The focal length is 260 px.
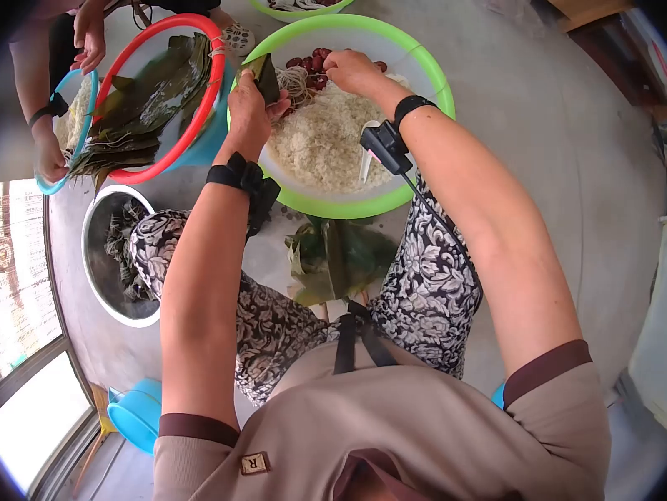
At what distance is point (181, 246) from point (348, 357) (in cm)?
24.7

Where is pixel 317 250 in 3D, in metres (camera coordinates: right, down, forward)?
(-0.047, -0.001, 0.771)

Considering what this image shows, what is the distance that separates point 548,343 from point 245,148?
0.347 m

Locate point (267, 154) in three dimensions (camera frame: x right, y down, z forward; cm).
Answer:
(-11.9, -17.2, 42.8)

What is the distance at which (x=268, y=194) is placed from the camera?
0.330 meters

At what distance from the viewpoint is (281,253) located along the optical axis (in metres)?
0.767

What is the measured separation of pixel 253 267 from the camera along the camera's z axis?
2.657ft

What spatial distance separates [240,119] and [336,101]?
0.653 ft

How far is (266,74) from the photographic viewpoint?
11.67 inches

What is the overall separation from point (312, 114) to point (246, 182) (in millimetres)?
209

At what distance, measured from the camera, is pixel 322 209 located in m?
0.394

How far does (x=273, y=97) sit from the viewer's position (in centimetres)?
32.6

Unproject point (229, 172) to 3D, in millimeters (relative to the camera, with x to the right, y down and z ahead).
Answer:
(-111, -83, 249)

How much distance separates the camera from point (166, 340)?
198mm

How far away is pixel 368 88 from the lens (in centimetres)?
27.2

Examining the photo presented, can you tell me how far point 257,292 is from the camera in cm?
37.0
